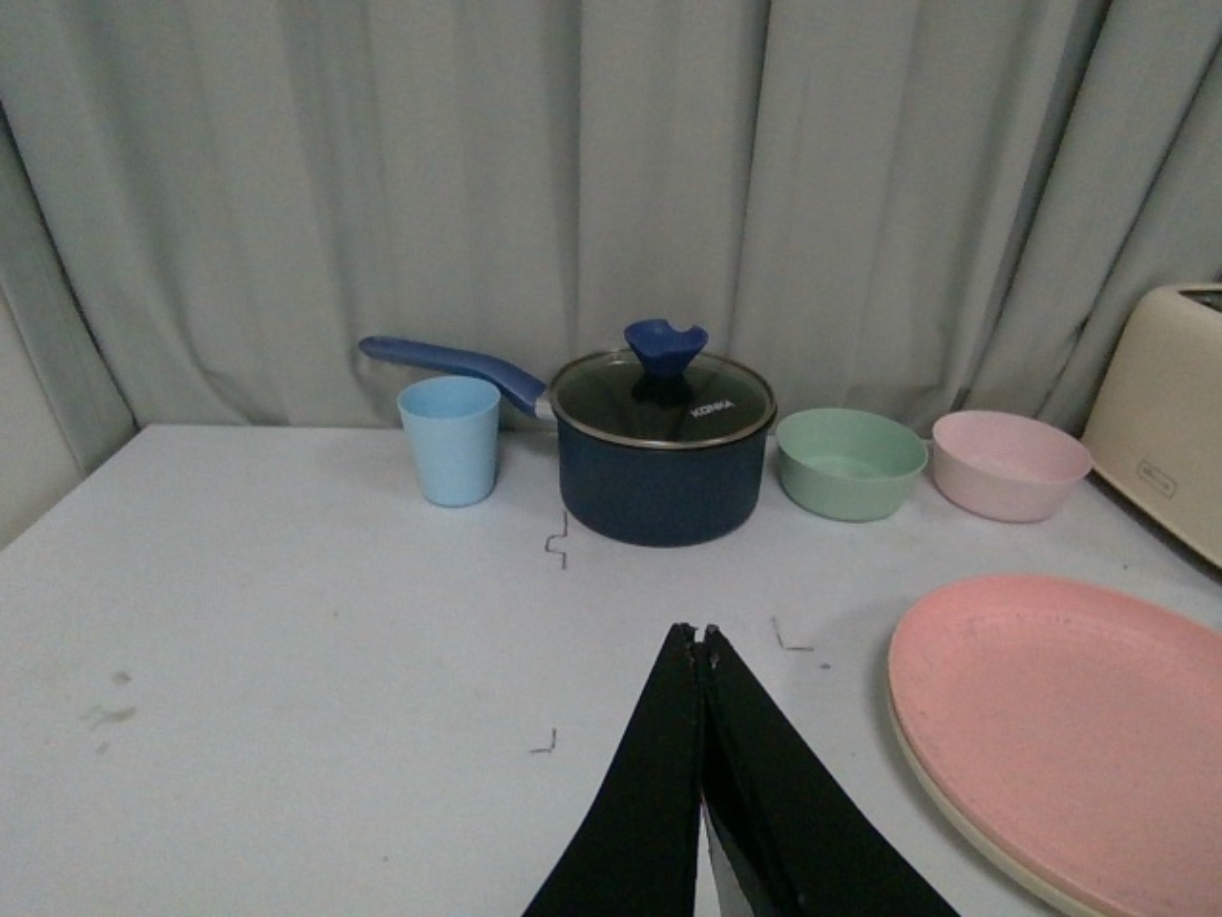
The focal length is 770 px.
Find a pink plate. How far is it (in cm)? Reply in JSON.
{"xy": [1058, 702], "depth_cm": 42.5}
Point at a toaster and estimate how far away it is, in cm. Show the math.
Location: (1152, 434)
Edges: (1152, 291), (1152, 516)
Span in the image = 516 - 291 = 225 px
Physical span ~ 17.9 cm
Distance from the camera = focal length * physical span / span in the image = 770 * 17.9 / 225 = 61.3 cm
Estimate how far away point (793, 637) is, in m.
0.483
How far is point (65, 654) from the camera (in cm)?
46.2
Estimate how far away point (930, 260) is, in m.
0.614
